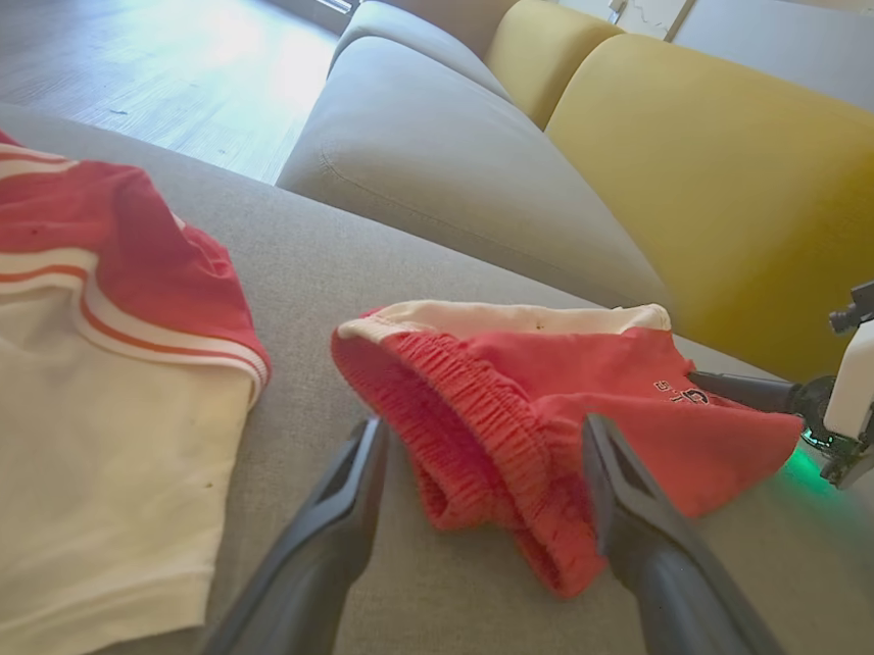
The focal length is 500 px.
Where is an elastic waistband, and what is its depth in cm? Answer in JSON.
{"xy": [481, 430], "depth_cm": 15.8}
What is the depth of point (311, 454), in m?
0.19
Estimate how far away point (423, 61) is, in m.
1.23
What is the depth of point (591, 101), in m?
1.32
